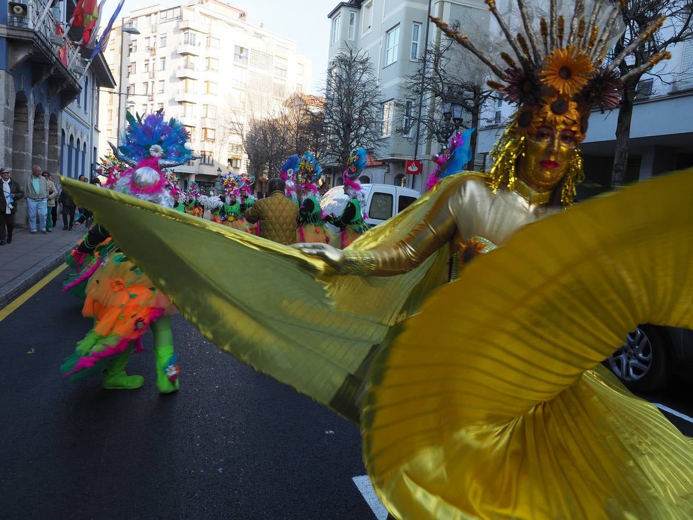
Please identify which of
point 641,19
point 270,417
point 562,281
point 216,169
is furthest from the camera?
point 216,169

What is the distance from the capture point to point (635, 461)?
1.50m

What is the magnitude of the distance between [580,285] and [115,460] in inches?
127

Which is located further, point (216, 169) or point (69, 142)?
point (216, 169)

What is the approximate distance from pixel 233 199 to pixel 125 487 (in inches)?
430

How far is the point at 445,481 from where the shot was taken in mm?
1476

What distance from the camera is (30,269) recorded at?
1011 cm

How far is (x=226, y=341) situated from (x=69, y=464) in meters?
2.13

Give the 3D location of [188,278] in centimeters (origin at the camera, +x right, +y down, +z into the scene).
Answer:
(-53, 6, 194)

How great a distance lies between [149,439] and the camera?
150 inches

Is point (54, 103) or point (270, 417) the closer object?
point (270, 417)

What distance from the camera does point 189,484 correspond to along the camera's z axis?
3261 millimetres

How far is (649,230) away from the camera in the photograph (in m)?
1.05

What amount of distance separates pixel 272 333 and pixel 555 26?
4.87 feet

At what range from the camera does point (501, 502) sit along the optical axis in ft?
4.86

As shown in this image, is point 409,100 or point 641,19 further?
point 409,100

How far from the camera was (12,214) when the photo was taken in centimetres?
1345

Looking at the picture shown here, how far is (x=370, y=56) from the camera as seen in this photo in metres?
35.8

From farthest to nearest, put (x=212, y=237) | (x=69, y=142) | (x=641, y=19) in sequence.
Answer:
(x=69, y=142)
(x=641, y=19)
(x=212, y=237)

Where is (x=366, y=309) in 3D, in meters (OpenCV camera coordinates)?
(0.08, 0.19, 2.19)

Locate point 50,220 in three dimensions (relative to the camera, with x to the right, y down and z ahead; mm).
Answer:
(-9384, -1255, 18268)

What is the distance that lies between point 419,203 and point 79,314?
6.61 metres

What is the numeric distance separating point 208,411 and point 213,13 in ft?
268
